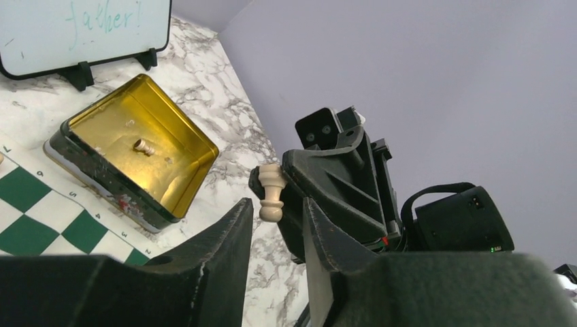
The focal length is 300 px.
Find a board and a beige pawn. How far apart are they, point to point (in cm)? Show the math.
Board: at (58, 34), depth: about 34.3 cm
Beige pawn: at (273, 182), depth: about 14.7 cm
Offset in the image plane: about 31.1 cm
Depth offset = 34.3 - 14.7 = 19.6 cm
Straight-line distance = sqrt(offset in the image plane^2 + depth offset^2) = sqrt(31.1^2 + 19.6^2) = 36.8 cm
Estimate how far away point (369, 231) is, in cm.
17.3
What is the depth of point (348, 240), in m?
0.092
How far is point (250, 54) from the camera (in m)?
0.824
